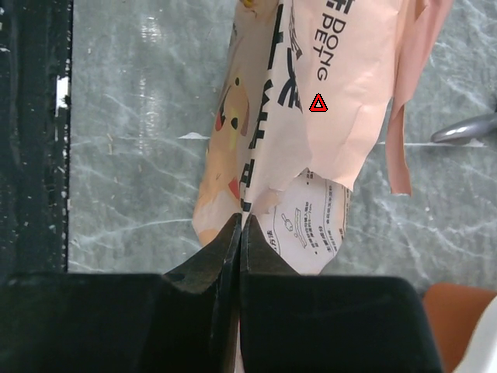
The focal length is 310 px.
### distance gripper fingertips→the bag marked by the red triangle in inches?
roughly 3.1 in

